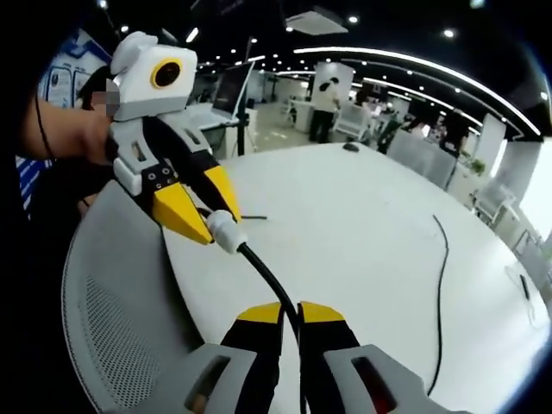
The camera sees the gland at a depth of 4.4 inches.
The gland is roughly 0.7 inches across.
